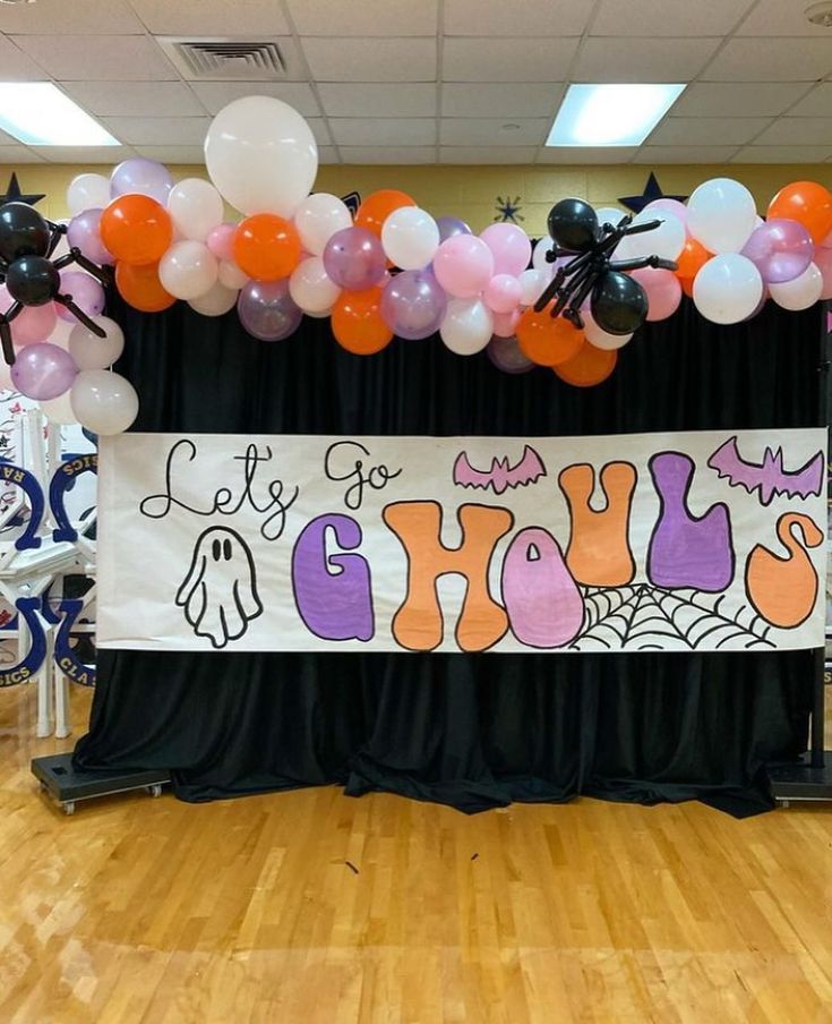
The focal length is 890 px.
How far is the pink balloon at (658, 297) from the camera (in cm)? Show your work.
Edges: (647, 268), (663, 320)
True size: about 17.0 cm
Apparent size = sqrt((663 - 647)^2 + (320 - 268)^2) = 54 px
Distance = focal length * true size / apparent size = 890 * 17.0 / 54 = 280.2 cm
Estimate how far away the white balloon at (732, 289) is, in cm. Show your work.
Edges: (692, 289), (764, 289)
True size: about 21.7 cm
Apparent size = 764 - 692 = 72 px
Distance = focal length * true size / apparent size = 890 * 21.7 / 72 = 268.2 cm
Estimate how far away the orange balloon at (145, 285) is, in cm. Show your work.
Edges: (121, 297), (174, 298)
True size: about 17.1 cm
Apparent size = sqrt((174 - 121)^2 + (298 - 297)^2) = 53 px
Distance = focal length * true size / apparent size = 890 * 17.1 / 53 = 287.2 cm
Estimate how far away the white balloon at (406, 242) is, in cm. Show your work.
Edges: (411, 206), (411, 271)
True size: about 19.4 cm
Apparent size = 271 - 206 = 65 px
Distance = focal length * true size / apparent size = 890 * 19.4 / 65 = 265.6 cm
